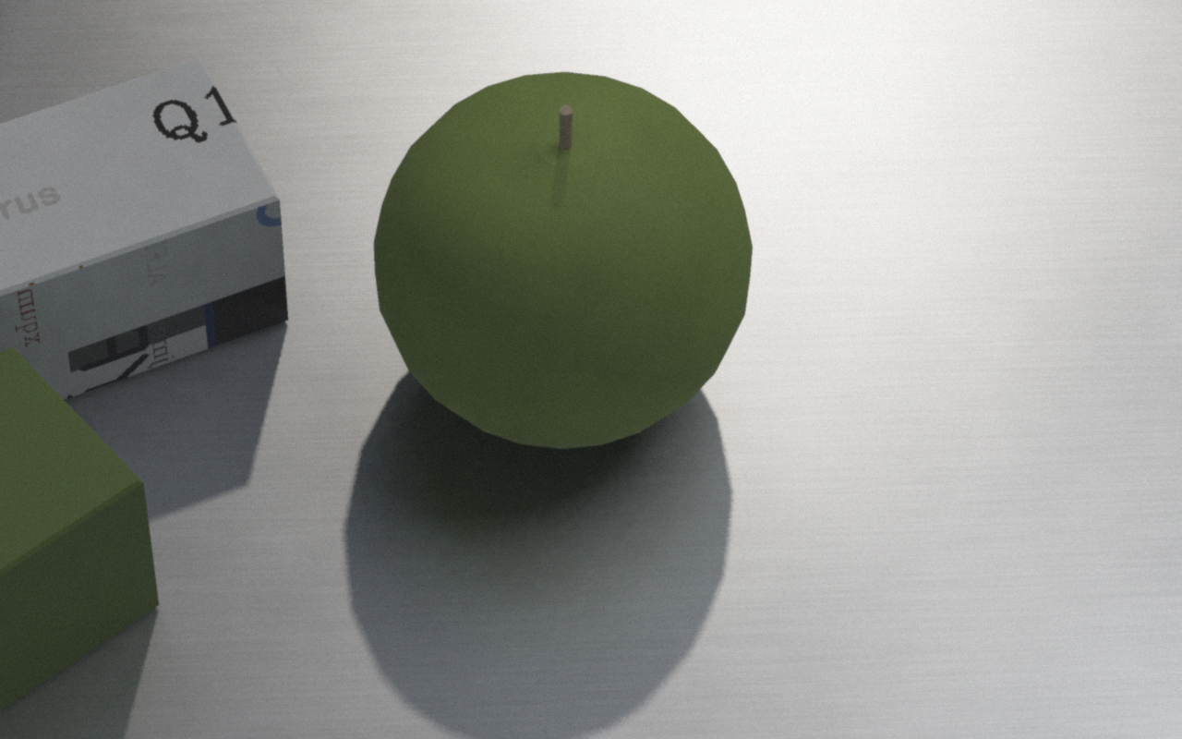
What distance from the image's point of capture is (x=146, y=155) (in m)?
0.773

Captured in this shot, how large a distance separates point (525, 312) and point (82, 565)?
0.318 feet

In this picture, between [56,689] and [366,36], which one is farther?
[366,36]

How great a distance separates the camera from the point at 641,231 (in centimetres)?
73.2

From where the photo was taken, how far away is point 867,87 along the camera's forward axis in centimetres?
84.2

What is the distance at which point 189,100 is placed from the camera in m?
0.782

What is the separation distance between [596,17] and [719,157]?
10.3 centimetres

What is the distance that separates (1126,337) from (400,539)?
16.0 centimetres

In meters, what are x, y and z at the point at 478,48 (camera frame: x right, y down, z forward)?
(-0.025, -0.071, 0.847)

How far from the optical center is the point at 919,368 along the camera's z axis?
79.5 centimetres

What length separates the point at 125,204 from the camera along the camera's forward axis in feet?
2.509

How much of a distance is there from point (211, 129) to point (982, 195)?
0.169 metres

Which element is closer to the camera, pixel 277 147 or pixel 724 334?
pixel 724 334

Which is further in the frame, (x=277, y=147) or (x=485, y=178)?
(x=277, y=147)

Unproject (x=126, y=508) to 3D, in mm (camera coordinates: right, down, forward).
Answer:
(-88, 26, 723)

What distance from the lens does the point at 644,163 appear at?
0.738m

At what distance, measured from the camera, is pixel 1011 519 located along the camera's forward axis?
2.531 feet

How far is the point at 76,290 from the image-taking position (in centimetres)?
76.0

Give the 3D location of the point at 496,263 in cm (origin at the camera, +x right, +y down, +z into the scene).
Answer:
(-1.8, -2.0, 73.0)

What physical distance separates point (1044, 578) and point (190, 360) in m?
0.181

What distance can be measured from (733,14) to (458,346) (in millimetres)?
149
